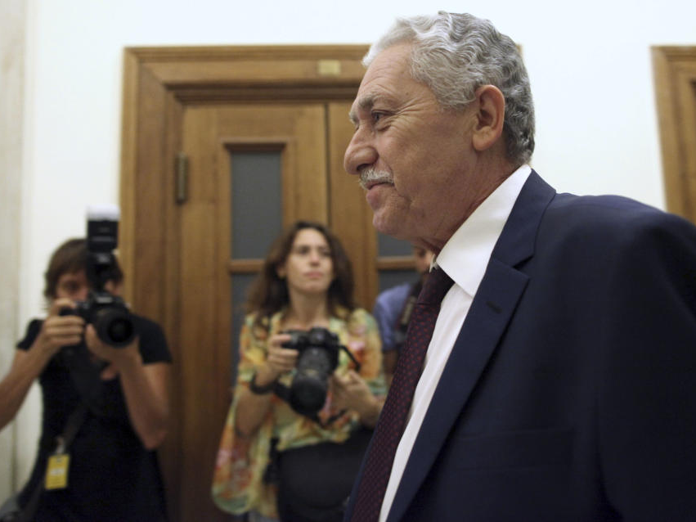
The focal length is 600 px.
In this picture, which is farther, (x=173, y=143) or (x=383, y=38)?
(x=173, y=143)

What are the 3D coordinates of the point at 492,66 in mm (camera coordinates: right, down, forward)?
(197, -265, 820)

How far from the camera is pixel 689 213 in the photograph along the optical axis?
2116 mm

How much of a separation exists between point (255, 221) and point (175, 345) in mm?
511

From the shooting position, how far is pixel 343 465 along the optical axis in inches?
60.2

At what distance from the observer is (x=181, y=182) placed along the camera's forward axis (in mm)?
2093

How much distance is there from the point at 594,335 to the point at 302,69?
1751mm

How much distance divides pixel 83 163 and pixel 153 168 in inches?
9.6

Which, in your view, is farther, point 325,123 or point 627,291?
point 325,123

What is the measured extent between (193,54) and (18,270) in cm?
95

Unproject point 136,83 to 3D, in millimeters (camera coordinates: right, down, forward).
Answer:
(-723, -607, 2067)

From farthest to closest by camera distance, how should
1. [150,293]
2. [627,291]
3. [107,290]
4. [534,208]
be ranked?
[150,293], [107,290], [534,208], [627,291]

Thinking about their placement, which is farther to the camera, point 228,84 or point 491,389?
point 228,84

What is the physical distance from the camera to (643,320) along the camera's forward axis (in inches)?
22.1

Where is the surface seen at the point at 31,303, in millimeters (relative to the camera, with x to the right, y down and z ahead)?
(-1070, 142, 2042)

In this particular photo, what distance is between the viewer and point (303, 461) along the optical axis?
1538mm

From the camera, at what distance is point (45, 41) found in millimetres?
2094

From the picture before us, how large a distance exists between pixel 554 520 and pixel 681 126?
6.54ft

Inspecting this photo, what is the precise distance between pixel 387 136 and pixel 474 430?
16.8 inches

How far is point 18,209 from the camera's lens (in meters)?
2.03

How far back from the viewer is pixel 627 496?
1.77ft

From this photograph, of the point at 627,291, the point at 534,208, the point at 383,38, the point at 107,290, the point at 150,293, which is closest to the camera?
the point at 627,291

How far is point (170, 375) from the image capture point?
2.02 meters
